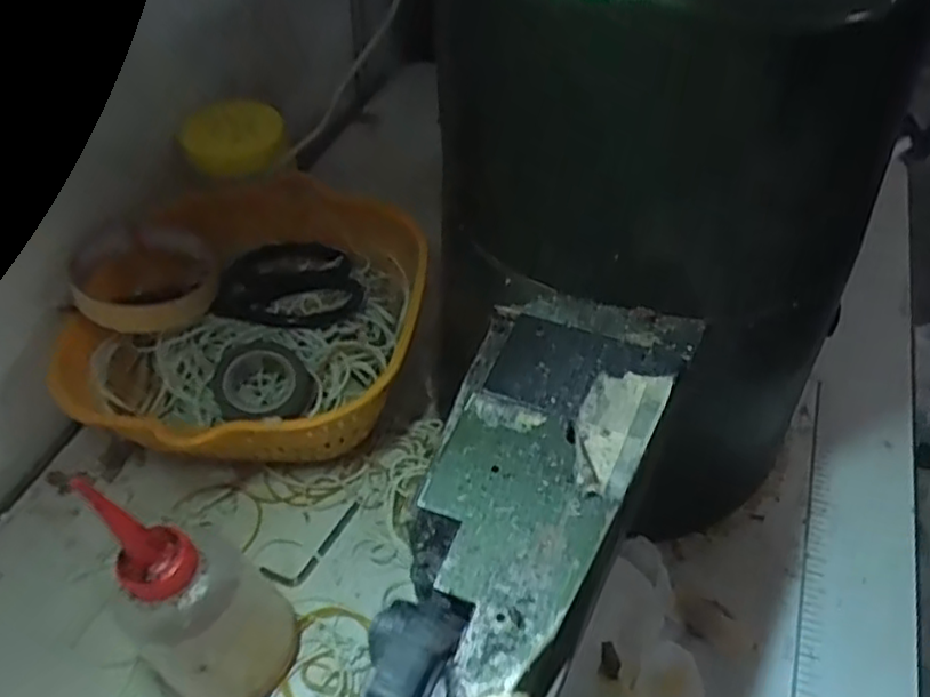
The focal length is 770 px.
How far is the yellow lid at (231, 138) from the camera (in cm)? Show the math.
Opposite edges: (176, 137), (286, 137)
Actual size: about 7.9 cm
Apparent size = 286 - 176 = 110 px
Depth = focal length * actual size / apparent size = 770 * 7.9 / 110 = 55.3 cm
